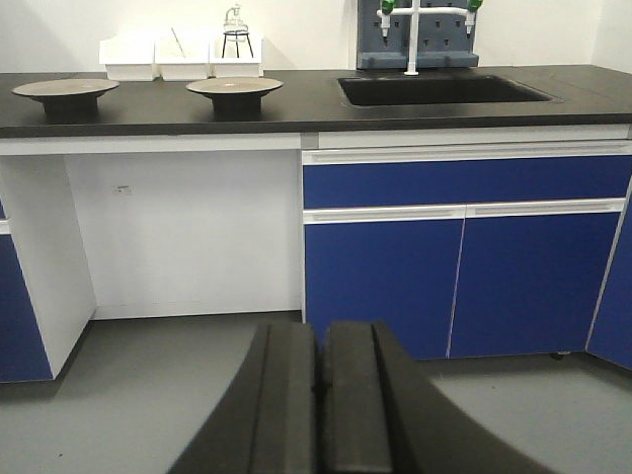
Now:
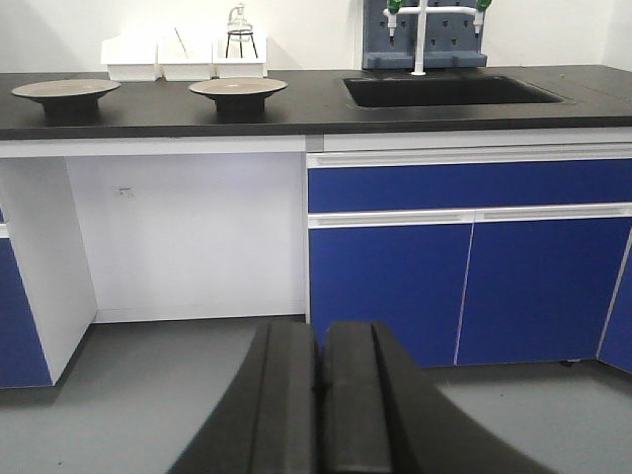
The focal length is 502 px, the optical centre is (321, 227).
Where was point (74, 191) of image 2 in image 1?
[73, 189]
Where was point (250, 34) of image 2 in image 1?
[246, 35]
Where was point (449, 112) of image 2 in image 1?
[441, 110]
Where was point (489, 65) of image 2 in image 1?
[481, 65]
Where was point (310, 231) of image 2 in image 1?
[305, 227]
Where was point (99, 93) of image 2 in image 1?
[98, 92]
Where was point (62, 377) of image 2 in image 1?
[62, 371]
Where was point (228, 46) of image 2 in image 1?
[224, 46]
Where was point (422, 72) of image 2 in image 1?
[415, 72]
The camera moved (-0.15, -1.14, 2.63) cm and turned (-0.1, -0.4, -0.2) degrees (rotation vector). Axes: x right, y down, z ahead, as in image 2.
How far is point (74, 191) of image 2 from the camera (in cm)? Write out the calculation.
Match in image 1: (73, 189)
Lens distortion: small
With the camera's turn undone = (73, 189) rotated by (0.1, 0.4, 0.2) degrees = (77, 187)
Disparity in y = 187 - 191 = -4 px, too small to triangulate
Estimated depth: about 146.3 cm
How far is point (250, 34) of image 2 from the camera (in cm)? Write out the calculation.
Match in image 1: (246, 35)
Lens distortion: small
With the camera's turn undone = (246, 35) rotated by (0.1, 0.4, 0.2) degrees = (250, 34)
Disparity in x = 250 - 250 = 0 px, too small to triangulate
Estimated depth: about 152.6 cm
